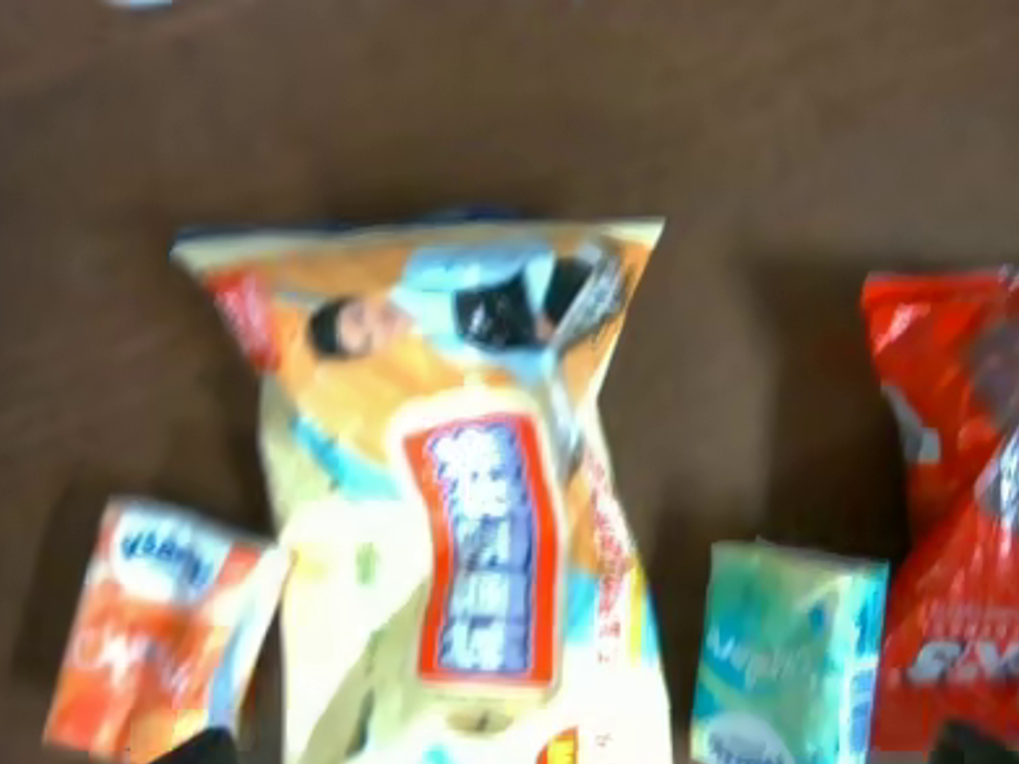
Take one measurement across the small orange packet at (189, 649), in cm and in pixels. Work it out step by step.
Actual size ≈ 5.2 cm
Opposite edges: (76, 616), (251, 667)
Size in pixels = √((251 − 76)² + (667 − 616)²) = 182 px
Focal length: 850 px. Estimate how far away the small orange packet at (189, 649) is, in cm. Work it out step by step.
Distance from the camera = focal length × actual size ÷ size in pixels = 850 × 5.2 ÷ 182 = 24.3 cm
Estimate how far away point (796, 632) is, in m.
0.253
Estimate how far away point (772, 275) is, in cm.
29.2
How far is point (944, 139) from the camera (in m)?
0.295
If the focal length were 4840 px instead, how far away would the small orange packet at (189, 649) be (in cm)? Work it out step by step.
Distance from the camera = focal length × actual size ÷ size in pixels = 4840 × 5.2 ÷ 182 = 138.3 cm
